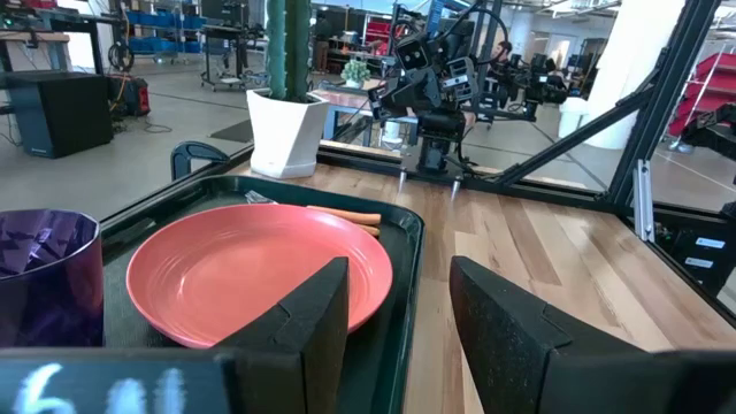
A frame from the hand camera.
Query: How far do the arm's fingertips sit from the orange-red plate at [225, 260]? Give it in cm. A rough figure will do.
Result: I'd put it at 35cm.
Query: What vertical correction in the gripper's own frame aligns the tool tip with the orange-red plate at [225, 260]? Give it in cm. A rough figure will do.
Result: Move the gripper 14cm down.
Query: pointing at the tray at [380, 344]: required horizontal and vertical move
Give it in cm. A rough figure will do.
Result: 0cm to the left and 17cm down.
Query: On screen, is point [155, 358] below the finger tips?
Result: Yes.
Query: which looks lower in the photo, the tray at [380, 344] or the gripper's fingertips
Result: The tray at [380, 344] is lower in the photo.
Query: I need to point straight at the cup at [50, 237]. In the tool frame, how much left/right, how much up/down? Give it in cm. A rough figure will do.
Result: It's 23cm to the left and 5cm down.
